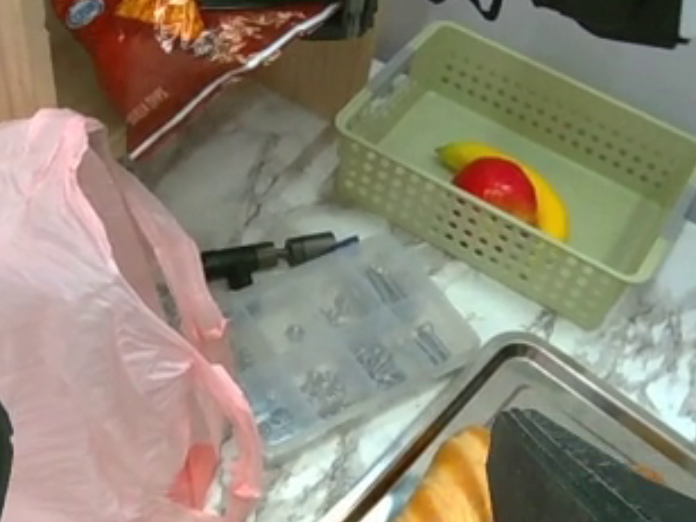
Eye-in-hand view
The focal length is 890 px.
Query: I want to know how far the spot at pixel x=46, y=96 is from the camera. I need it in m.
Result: 0.461 meters
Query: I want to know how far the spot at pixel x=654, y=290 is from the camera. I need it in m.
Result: 0.835 meters
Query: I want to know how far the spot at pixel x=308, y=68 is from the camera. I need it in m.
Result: 0.885 meters
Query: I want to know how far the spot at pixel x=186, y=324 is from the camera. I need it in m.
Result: 0.565 meters
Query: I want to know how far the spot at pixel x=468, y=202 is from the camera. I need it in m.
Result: 0.757 meters
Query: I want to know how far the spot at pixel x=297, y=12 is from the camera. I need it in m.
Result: 0.496 meters
